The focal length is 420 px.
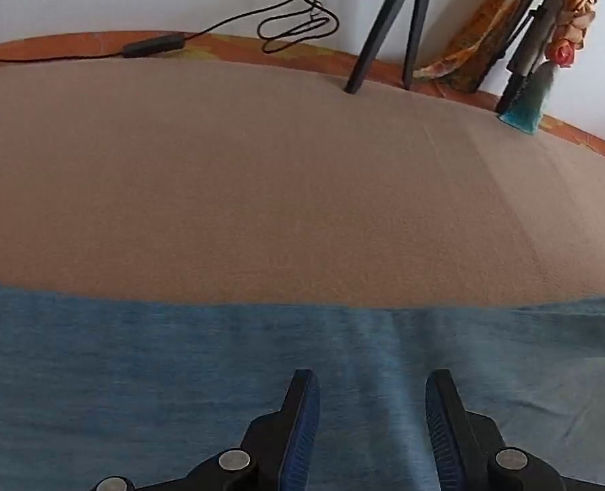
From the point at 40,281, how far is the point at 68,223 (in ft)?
0.136

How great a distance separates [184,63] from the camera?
370 millimetres

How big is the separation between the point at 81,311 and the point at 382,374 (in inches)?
5.95

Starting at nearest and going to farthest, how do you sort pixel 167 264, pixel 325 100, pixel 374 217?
pixel 167 264 < pixel 374 217 < pixel 325 100

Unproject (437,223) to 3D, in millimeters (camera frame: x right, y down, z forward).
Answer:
(95, -16, 284)

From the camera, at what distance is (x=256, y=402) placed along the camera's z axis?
17.2 cm

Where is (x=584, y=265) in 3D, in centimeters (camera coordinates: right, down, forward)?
(23.7, 1.4, 29.7)

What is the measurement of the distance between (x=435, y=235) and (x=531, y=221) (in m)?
0.113

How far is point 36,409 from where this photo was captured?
0.145 metres

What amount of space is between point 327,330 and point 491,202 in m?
0.202

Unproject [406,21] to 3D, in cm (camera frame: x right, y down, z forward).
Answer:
(10.7, -25.9, 42.1)

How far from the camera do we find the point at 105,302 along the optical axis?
18.9 cm

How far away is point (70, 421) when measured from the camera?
0.481 ft

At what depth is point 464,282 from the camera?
0.819 ft

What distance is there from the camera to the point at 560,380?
21.0 centimetres

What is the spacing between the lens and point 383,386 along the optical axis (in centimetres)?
18.9

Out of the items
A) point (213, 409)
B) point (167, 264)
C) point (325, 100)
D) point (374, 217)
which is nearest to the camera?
point (213, 409)

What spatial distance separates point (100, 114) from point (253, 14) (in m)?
0.236

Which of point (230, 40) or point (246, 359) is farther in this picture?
point (230, 40)

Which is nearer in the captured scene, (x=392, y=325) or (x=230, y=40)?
(x=392, y=325)

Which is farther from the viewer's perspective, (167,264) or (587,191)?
(587,191)

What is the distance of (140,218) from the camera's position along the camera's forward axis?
23.0 cm

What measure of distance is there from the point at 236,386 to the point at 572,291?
0.252m
